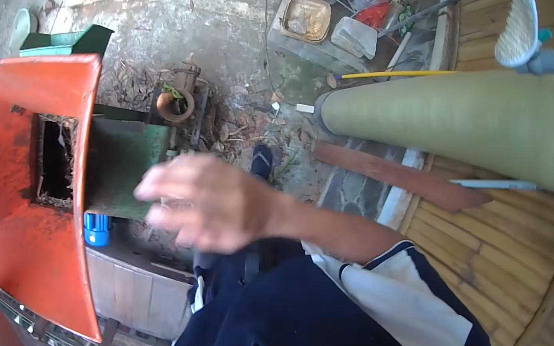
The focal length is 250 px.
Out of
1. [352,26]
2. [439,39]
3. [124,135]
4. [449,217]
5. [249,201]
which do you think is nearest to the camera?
[249,201]

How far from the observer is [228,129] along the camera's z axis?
4.292ft

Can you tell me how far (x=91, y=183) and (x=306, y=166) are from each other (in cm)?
125.2

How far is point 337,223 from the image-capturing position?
33.8 cm

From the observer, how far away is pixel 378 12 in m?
1.076

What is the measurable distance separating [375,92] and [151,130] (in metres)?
0.692

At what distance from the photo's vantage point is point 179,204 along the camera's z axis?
0.669 ft

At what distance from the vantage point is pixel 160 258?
137.1 centimetres

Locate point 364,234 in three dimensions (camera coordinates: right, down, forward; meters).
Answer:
(0.132, 0.091, 0.344)

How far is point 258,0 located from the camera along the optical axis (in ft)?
4.023

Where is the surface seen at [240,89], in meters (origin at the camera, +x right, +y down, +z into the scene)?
(-0.200, -0.471, 1.313)

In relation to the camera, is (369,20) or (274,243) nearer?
(274,243)

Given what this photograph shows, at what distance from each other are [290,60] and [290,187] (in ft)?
2.533

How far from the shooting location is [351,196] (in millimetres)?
1210

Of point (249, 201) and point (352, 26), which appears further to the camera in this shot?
point (352, 26)

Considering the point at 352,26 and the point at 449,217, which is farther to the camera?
the point at 352,26

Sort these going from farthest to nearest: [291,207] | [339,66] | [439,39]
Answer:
[339,66] → [439,39] → [291,207]

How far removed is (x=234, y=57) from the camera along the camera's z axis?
127.6cm

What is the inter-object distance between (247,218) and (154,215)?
0.095m

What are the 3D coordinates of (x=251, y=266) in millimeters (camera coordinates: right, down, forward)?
(-40, 156, 385)

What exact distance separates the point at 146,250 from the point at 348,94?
1422 millimetres

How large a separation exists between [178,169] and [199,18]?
136.5 cm

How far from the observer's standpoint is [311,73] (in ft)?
4.538
